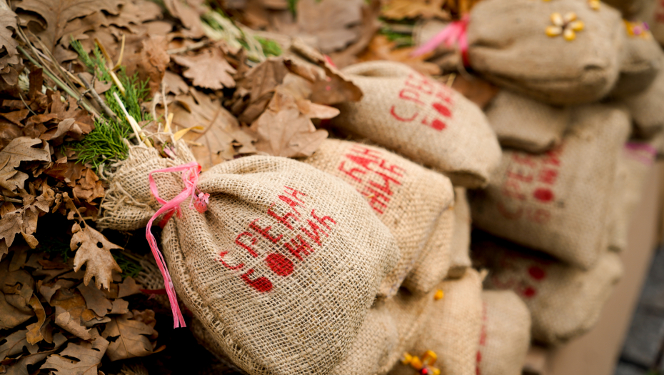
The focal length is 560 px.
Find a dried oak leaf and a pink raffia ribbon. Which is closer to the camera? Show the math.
Dried oak leaf: pixel (290, 127), depth ≈ 53.7 cm
Pink raffia ribbon: pixel (169, 213), depth ≈ 47.1 cm
Depths: 47.1 < 53.7
Answer: pink raffia ribbon
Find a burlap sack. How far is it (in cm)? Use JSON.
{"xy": [420, 121], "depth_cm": 58.5}
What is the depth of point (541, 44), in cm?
65.3
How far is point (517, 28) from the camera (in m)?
0.672
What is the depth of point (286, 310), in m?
0.430
